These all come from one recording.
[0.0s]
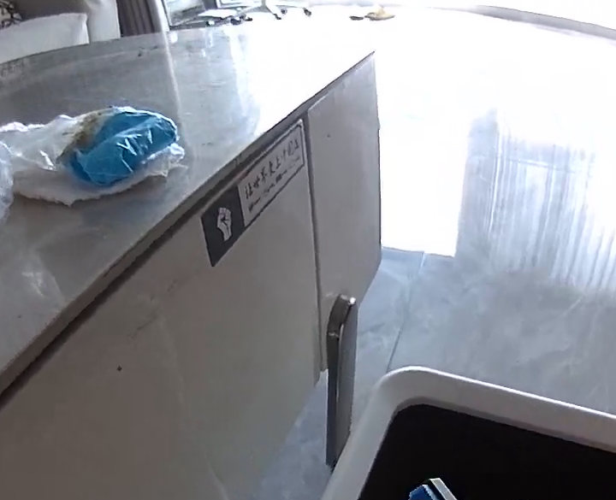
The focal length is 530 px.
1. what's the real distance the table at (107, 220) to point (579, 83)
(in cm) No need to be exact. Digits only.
222
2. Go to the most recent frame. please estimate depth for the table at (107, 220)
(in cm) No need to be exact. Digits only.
19
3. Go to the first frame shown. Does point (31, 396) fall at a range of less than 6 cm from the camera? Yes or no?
no
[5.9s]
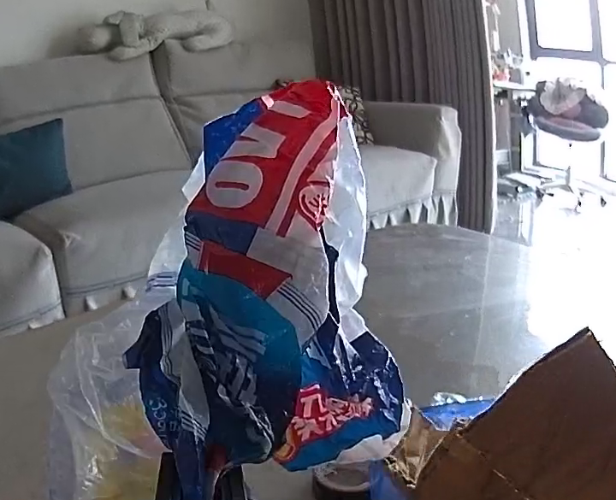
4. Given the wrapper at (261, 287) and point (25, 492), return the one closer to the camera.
wrapper at (261, 287)
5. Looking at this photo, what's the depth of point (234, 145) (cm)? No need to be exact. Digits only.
10
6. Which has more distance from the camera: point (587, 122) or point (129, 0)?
point (587, 122)
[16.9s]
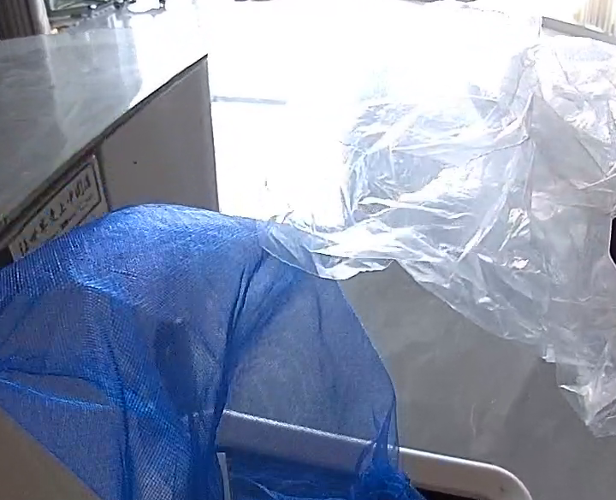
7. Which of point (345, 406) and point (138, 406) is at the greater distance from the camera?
point (345, 406)
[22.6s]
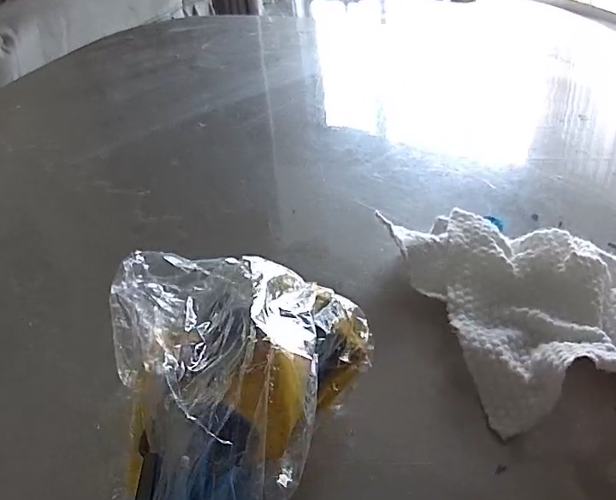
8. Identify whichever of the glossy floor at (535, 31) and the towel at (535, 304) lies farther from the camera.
glossy floor
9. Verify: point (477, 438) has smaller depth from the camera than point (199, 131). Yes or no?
yes
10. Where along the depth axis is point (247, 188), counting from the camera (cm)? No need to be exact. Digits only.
27
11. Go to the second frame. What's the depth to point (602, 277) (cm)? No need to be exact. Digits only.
70
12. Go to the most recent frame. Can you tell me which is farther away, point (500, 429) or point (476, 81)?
point (476, 81)
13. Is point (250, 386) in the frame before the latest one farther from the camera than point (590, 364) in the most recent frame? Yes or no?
no
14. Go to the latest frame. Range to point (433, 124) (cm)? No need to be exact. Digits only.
33
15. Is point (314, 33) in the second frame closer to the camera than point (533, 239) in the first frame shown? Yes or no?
no
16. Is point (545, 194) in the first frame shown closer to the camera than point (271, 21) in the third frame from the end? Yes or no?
yes
